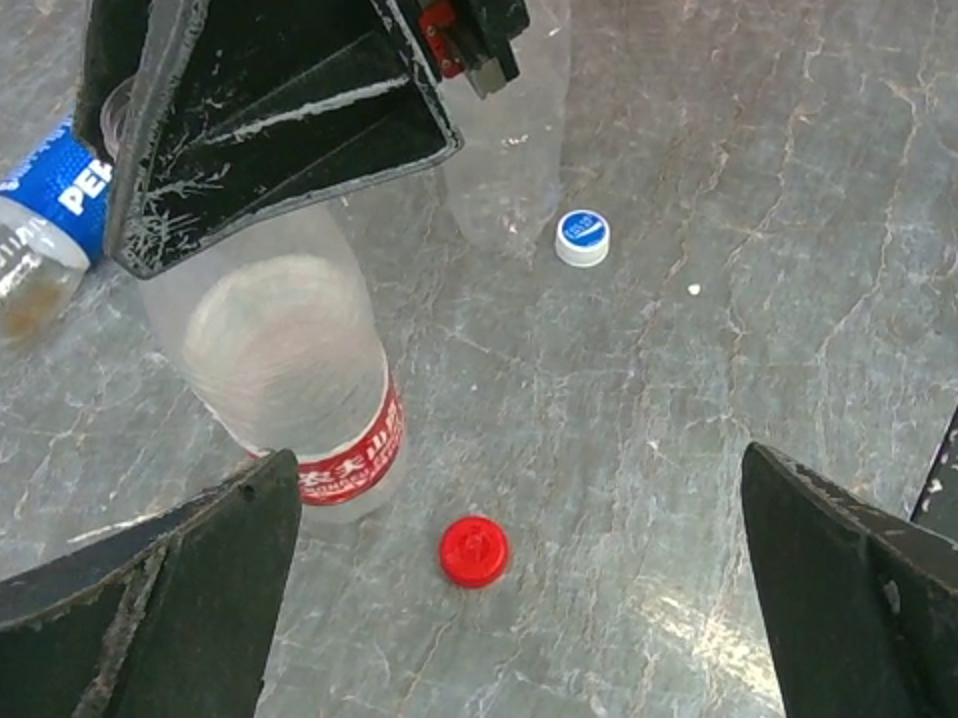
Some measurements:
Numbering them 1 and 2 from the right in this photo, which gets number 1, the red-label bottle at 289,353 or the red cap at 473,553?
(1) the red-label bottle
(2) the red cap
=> 2
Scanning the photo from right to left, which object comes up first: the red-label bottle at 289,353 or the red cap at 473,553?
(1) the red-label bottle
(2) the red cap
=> 2
